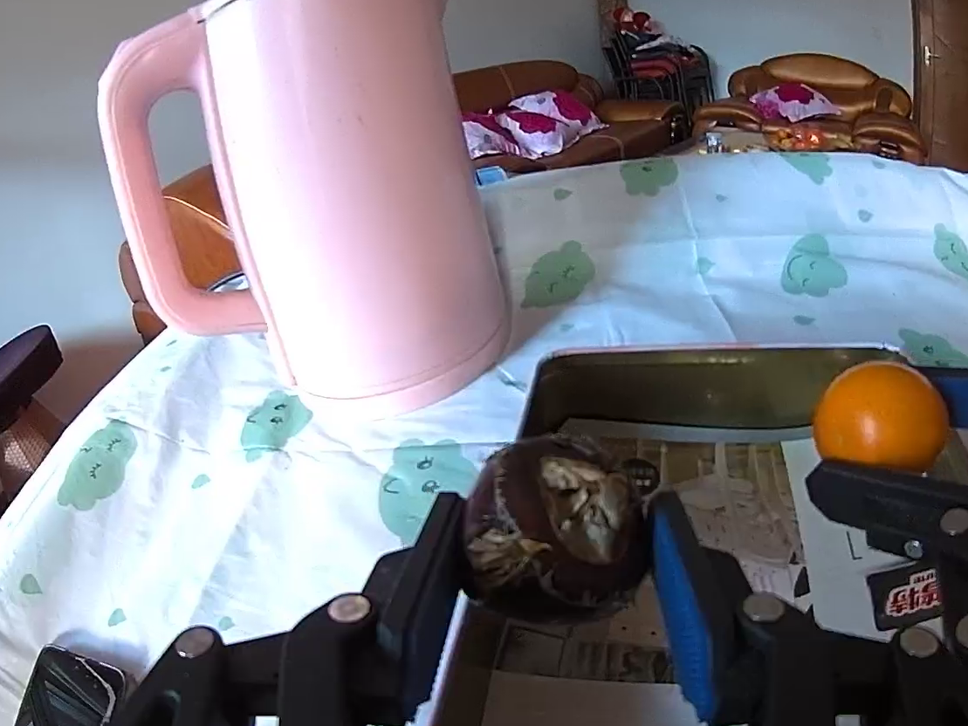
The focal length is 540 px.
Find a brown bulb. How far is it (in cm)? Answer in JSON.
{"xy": [554, 521], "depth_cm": 10.2}
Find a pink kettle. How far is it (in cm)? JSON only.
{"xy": [317, 71], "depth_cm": 18.4}
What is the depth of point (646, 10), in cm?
372.5
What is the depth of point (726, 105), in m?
3.052
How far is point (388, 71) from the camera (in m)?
0.202
